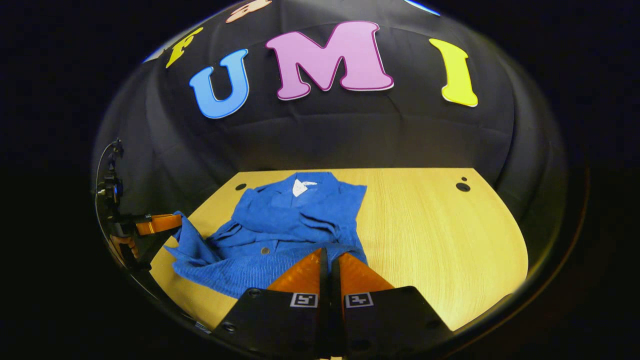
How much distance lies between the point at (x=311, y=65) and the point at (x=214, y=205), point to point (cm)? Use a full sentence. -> The 3D distance between the point at (x=311, y=65) and the point at (x=214, y=205) comes to 66 centimeters.
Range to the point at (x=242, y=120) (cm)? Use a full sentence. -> Looking through the camera, the point at (x=242, y=120) is about 53 centimeters away.
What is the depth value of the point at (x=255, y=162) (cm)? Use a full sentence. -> In camera coordinates, the point at (x=255, y=162) has a depth of 69 centimeters.
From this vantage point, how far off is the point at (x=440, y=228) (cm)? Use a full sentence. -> The distance between the lens and the point at (x=440, y=228) is 30 centimeters.
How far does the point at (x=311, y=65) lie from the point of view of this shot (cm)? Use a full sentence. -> In camera coordinates, the point at (x=311, y=65) has a depth of 34 centimeters.
